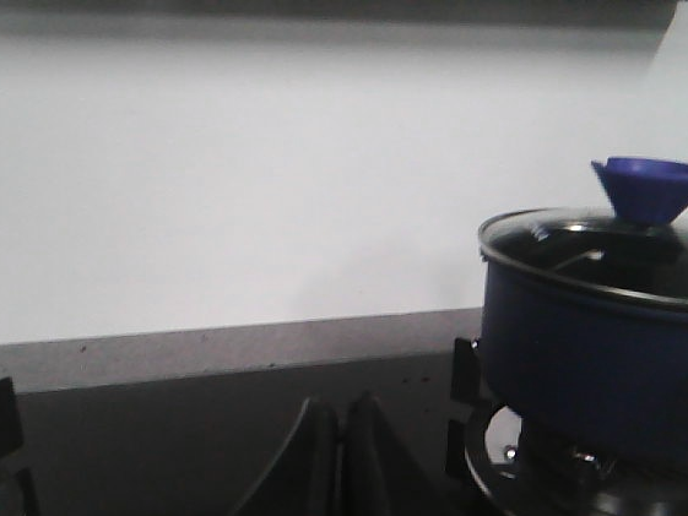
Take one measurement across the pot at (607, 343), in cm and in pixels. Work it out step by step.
Actual size ≈ 14.2 cm
Opposite edges: (606, 164), (606, 452)
Size in the image = 452 − 164 = 288 px
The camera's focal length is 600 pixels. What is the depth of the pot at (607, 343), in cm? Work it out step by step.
Depth = focal length × actual size ÷ size in the image = 600 × 14.2 ÷ 288 = 29.6 cm
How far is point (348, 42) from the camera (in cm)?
51.4
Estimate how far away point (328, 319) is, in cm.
58.9
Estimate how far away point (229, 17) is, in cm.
48.6
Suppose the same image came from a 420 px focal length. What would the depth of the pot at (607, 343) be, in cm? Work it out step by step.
Depth = focal length × actual size ÷ size in the image = 420 × 14.2 ÷ 288 = 20.7 cm
